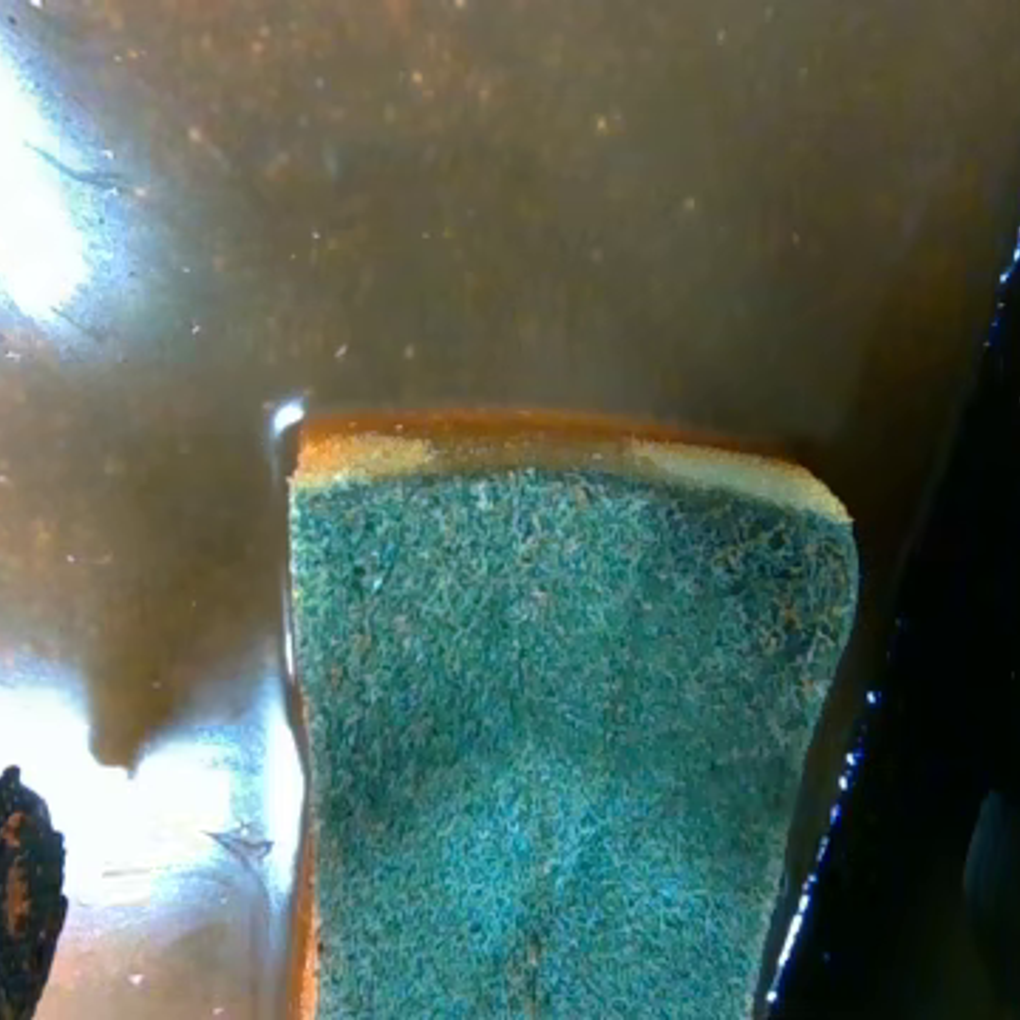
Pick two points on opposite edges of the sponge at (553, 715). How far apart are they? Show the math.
True span ~ 5.6 cm
Endpoints: (304, 715), (817, 715)
Span in the image = 817 - 304 = 513 px
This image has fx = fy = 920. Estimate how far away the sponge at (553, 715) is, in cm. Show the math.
Depth = focal length * true span / span in the image = 920 * 5.6 / 513 = 10.0 cm
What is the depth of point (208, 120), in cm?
9.3
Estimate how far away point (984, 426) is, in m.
0.106
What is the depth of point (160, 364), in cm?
9.9
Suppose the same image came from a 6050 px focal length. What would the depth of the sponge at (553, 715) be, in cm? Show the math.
Depth = focal length * true span / span in the image = 6050 * 5.6 / 513 = 66.0 cm
